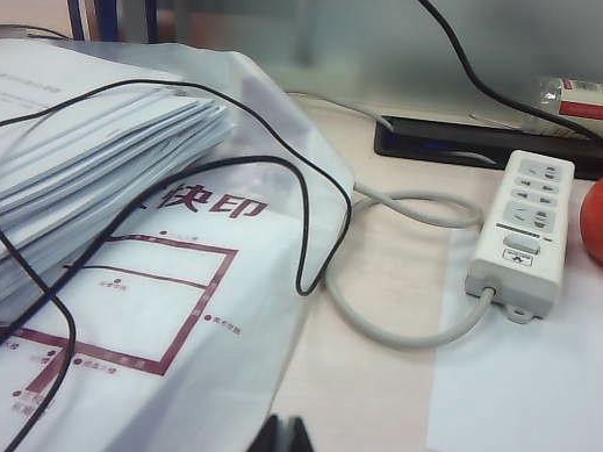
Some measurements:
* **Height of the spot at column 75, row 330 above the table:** 3.4 centimeters
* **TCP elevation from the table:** 14.3 centimeters
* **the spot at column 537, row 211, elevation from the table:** 3.5 centimeters
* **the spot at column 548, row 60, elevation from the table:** 7.4 centimeters
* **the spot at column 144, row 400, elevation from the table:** 2.8 centimeters
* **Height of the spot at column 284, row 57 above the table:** 4.3 centimeters
